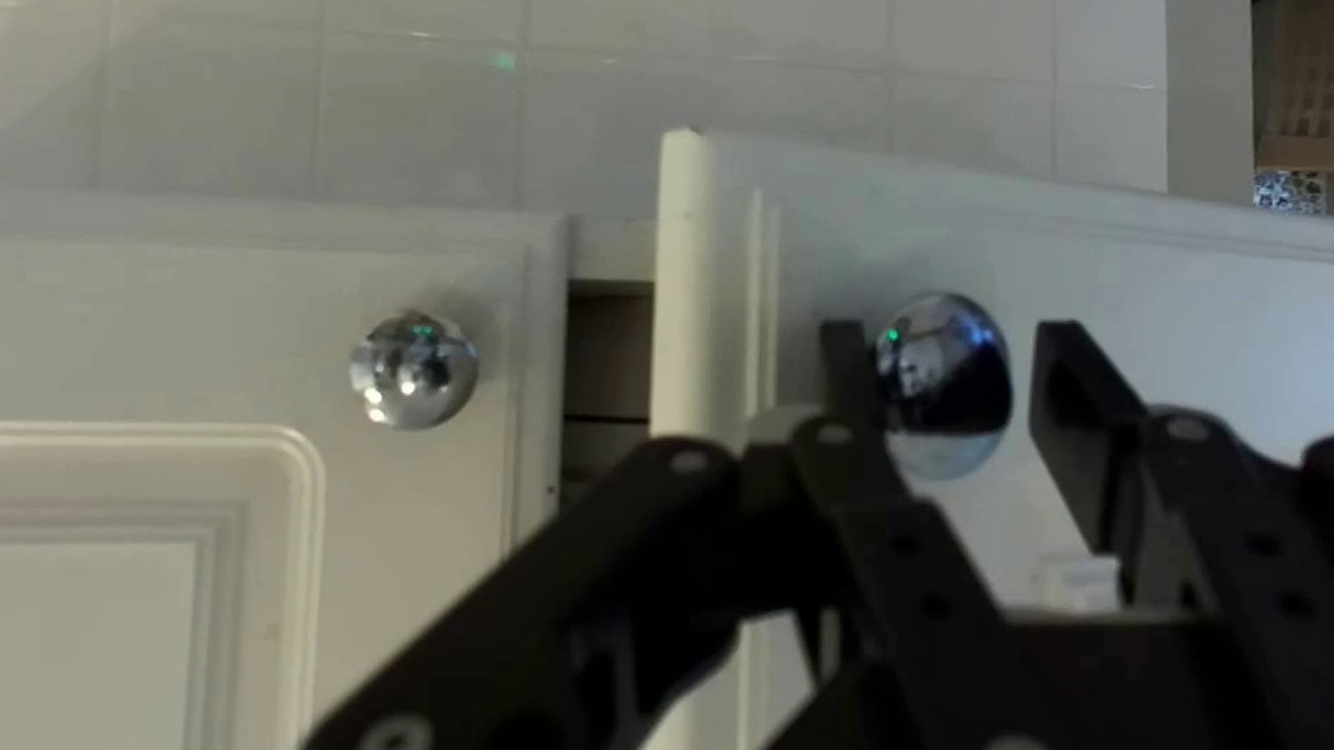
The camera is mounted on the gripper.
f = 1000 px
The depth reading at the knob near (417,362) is 26 centimetres.
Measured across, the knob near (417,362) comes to 3 centimetres.
